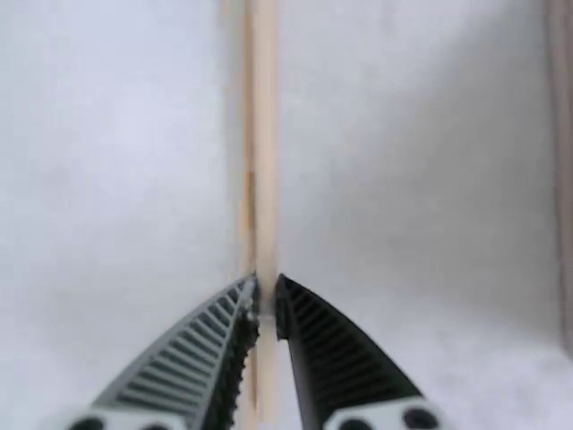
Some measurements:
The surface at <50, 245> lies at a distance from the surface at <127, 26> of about seventy-five millimetres.
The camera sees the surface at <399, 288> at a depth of one hundred thirty-six millimetres.
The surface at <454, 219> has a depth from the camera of one hundred thirty millimetres.
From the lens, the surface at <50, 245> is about one hundred thirty-seven millimetres away.
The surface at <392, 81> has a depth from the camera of one hundred eighteen millimetres.
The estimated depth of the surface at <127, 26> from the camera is one hundred seventeen millimetres.
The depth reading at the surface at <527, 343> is one hundred forty millimetres.
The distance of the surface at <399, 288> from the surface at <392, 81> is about sixty-six millimetres.
